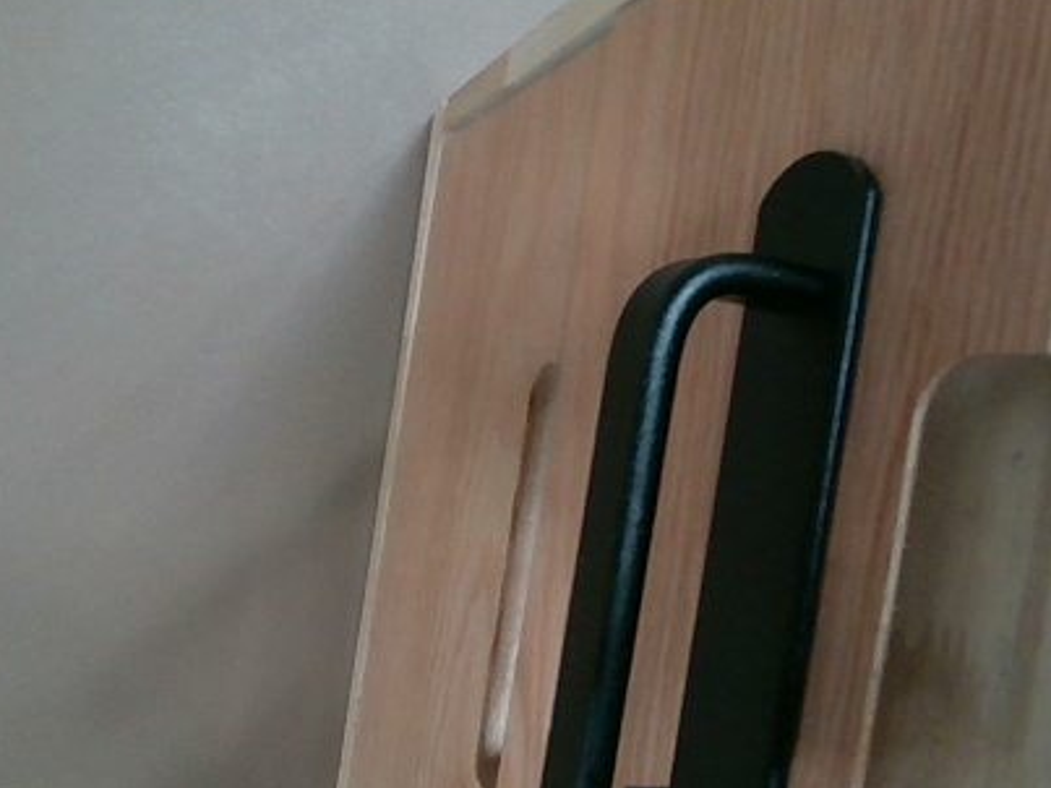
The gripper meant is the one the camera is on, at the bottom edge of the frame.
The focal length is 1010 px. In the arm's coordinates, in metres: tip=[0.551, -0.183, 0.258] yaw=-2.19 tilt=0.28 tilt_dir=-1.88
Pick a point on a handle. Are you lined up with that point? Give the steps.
Handle: pixel (608, 658)
Spot straight below the gripper: (192, 523)
Offset right in the image ≈ 0.048 m
Offset up in the image ≈ 0.016 m (as if seen from straight overhead; perspective puts the point's pixel below the landing spot)
Image right, in the arm's axes = (cos(yaw), sin(yaw)) = (cos(-2.19), sin(-2.19)) = (-0.580, -0.814)
Image up, in the arm's axes = (-sin(yaw), cos(yaw)) = (0.814, -0.580)
Move = offset right * image right + offset up * image up = 0.048 * (-0.580, -0.814) + 0.016 * (0.814, -0.580) = (-0.015, -0.048) m
Target = tip + move = (0.551, -0.183) + (-0.015, -0.048) = (0.536, -0.231) m
Length of the move = sqrt((-0.015)^2 + (-0.048)^2) = 0.050 m
Lined up (within 0.02 m)? 0.050 >= 0.02, so no
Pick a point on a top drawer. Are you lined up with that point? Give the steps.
Top drawer: pixel (674, 139)
Spot straight below the gripper: (192, 523)
Offset right in the image ≈ 0.093 m
Offset up in the image ≈ 0.114 m
Image right, in the arm's axes = (cos(yaw), sin(yaw)) = (cos(-2.19), sin(-2.19)) = (-0.580, -0.814)
Image up, in the arm's axes = (-sin(yaw), cos(yaw)) = (0.814, -0.580)
Move = offset right * image right + offset up * image up = 0.093 * (-0.580, -0.814) + 0.114 * (0.814, -0.580) = (0.039, -0.142) m
Target = tip + move = (0.551, -0.183) + (0.039, -0.142) = (0.590, -0.325) m
Length of the move = sqrt(0.039^2 + (-0.142)^2) = 0.147 m
Lined up (within 0.02 m)? 0.147 >= 0.02, so no
